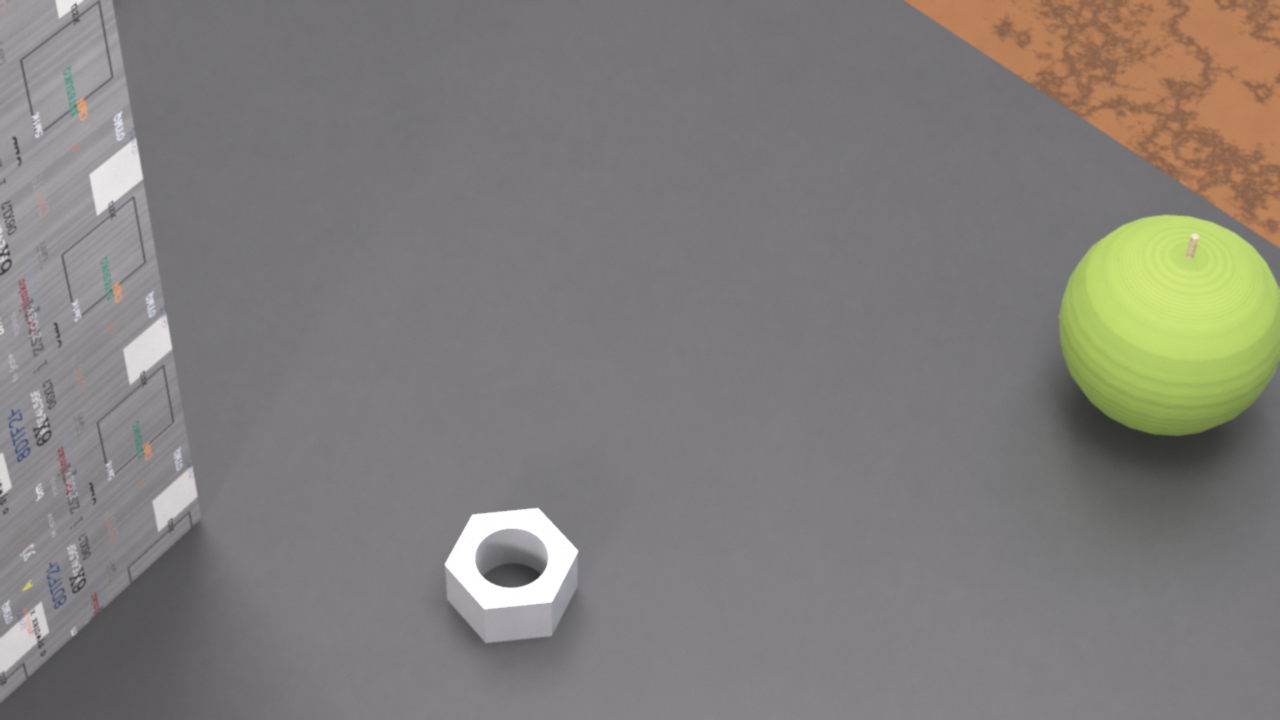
Query: Length of the straight line joining the nut at (506, 547) and pixel (1206, 173)?
A) 2997 millimeters
B) 735 millimeters
C) 1484 millimeters
D) 6052 millimeters
Result: C
Query: I'd like the distance from the camera to the nut at (506, 547).
A) 1803 millimeters
B) 1288 millimeters
C) 920 millimeters
Result: C
Query: Checking: how far is pixel (861, 136) from my camera right now?
A) 6666 millimeters
B) 1959 millimeters
C) 3614 millimeters
D) 1062 millimeters
Result: D
Query: Check the photo: how much farther is pixel (1206, 173) than pixel (49, 288)?
A) 1497 millimeters
B) 2119 millimeters
Result: A
Query: If you measured straight from pixel (861, 136) to pixel (153, 471) with a ruler, what would you get?
A) 157 millimeters
B) 324 millimeters
Result: B
Query: I want to know how far pixel (833, 446) is from the camera.
A) 1350 millimeters
B) 963 millimeters
Result: B
